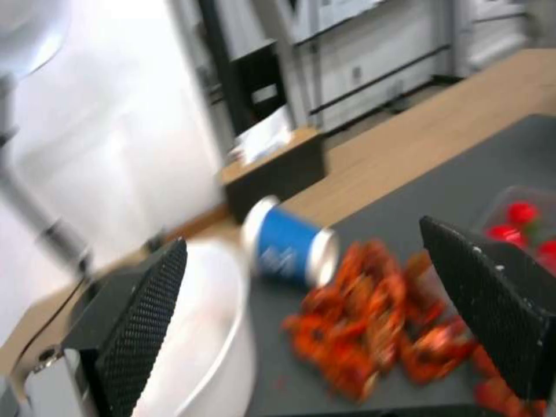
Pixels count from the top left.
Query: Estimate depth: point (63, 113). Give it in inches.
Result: Estimated at 21.6 inches.
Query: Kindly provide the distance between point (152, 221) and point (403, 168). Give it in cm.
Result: I'd say 54.9 centimeters.
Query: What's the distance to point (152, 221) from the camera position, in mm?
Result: I'd say 642 millimeters.
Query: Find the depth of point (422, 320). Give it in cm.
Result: It's roughly 28.9 centimeters from the lens.
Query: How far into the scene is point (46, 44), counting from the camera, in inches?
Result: I'd estimate 12.2 inches.
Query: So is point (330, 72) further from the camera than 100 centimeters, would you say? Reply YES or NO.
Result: YES
